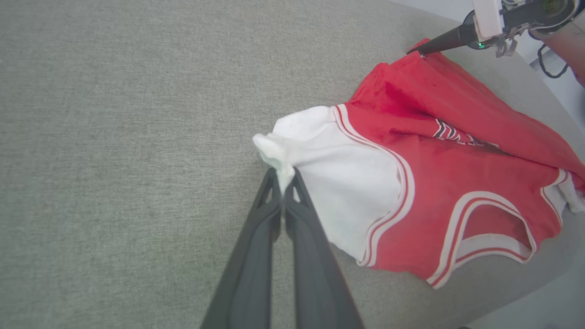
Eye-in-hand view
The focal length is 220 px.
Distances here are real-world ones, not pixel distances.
The direct distance between pixel <439, 48> and pixel <138, 52> works out to 342 mm.
The range from the camera to pixel <67, 140> is 147 mm.
Looking through the camera, pixel <393, 247> is about 170 mm away.
In this photo, of pixel <92, 130> and pixel <138, 52>, the one closer to the camera is pixel <92, 130>.
The vector from pixel <92, 130> to pixel <67, 140> has a length of 16 mm.
In the real scene, pixel <190, 191> and pixel <393, 247> are separated by 156 mm, point to point.
The depth of pixel <439, 48> exceeds that of pixel <81, 18> by 90 mm.
The range from the camera to pixel <190, 191> is 158 mm.
